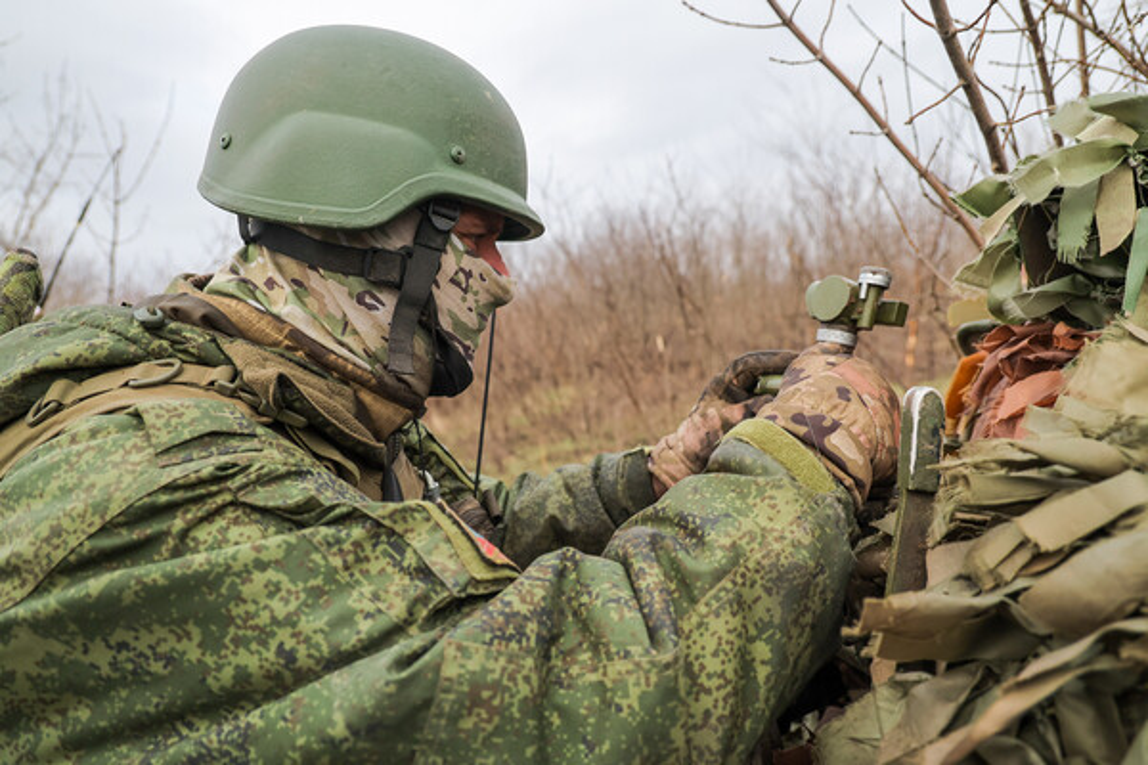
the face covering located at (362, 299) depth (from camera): 120.2cm
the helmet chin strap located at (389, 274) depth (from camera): 120.6cm
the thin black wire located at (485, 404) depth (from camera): 140.4cm
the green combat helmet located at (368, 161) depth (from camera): 122.1cm
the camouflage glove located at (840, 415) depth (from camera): 108.2cm
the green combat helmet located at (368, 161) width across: 21.8cm
